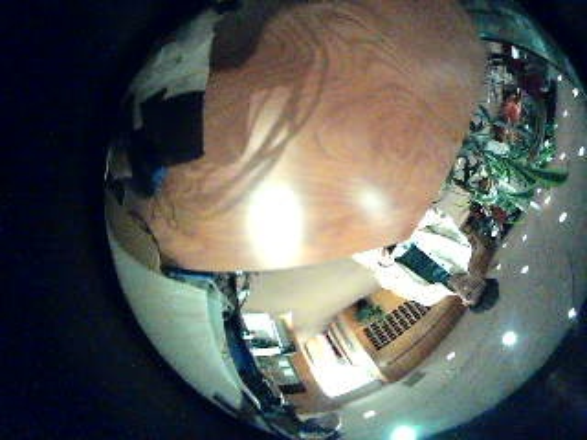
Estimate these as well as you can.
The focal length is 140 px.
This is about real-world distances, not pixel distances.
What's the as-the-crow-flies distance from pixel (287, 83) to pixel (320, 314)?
around 4196 mm
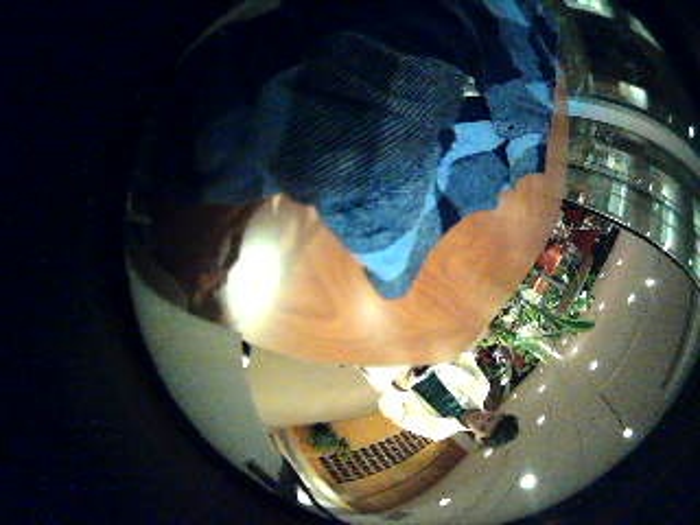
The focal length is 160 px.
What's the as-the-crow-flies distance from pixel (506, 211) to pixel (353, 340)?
around 213 mm
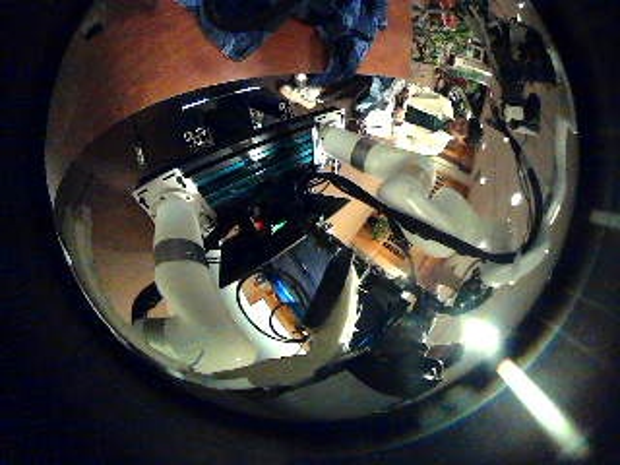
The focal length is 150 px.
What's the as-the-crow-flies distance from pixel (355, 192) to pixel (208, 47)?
around 341 mm
